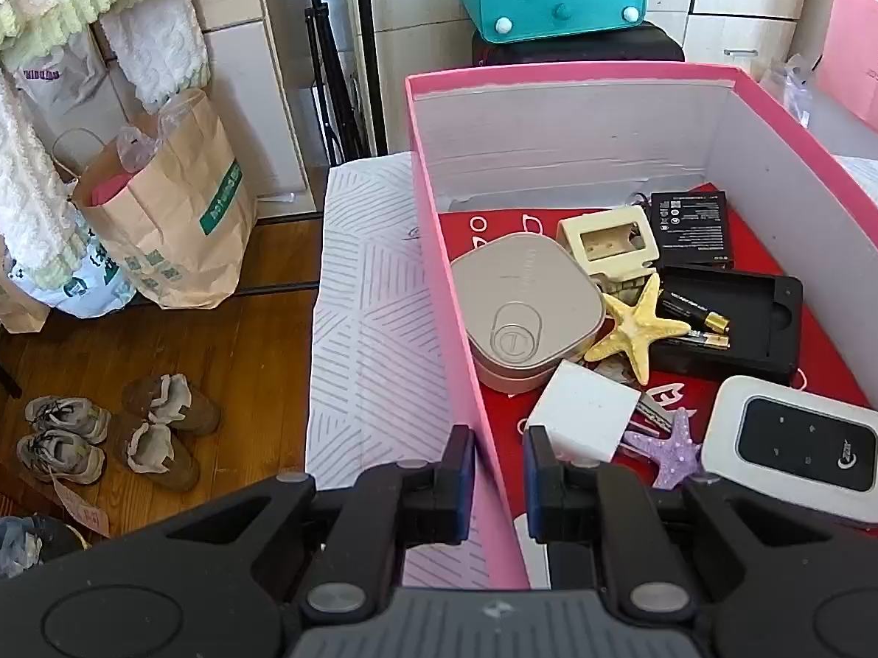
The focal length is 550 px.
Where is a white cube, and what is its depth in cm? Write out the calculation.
Pixel: (587, 413)
Endpoints: (539, 397), (622, 435)
Size in the image = √((622 − 539)² + (435 − 397)²) = 91 px
Physical size ≈ 4.1 cm
Depth = focal length × physical size ÷ size in the image = 550 × 4.1 ÷ 91 = 24.8 cm
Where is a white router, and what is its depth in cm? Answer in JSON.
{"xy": [800, 449], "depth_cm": 21.6}
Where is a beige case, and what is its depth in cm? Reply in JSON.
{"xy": [525, 308], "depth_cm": 27.3}
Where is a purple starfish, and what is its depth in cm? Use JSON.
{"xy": [677, 449], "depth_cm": 23.8}
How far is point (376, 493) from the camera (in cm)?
8.9
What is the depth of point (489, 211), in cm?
33.5
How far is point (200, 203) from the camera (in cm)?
86.9
